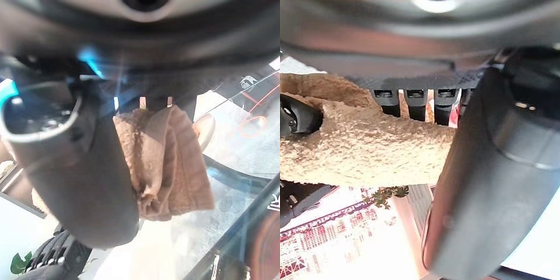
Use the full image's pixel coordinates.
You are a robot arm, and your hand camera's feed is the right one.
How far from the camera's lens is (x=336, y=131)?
106 millimetres

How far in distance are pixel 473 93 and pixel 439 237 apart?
0.061 m

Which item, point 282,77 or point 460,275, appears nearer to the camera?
point 460,275

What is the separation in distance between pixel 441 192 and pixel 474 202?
0.052ft

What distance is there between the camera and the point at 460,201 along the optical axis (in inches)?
2.84

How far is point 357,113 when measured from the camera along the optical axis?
0.358ft

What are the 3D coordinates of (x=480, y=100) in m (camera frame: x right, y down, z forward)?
(0.019, -0.012, 0.063)

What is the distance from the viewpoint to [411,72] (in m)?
0.071

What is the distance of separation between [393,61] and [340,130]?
58 millimetres

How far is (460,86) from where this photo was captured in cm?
8.6

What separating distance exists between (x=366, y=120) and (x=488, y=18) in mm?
78

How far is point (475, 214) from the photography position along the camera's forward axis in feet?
0.234

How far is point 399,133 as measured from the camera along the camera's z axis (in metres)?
0.112

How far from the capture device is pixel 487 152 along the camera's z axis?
6.1 cm

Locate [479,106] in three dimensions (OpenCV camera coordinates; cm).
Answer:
(1.8, -1.0, 6.3)

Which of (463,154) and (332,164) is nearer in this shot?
(463,154)

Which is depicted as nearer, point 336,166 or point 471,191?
point 471,191
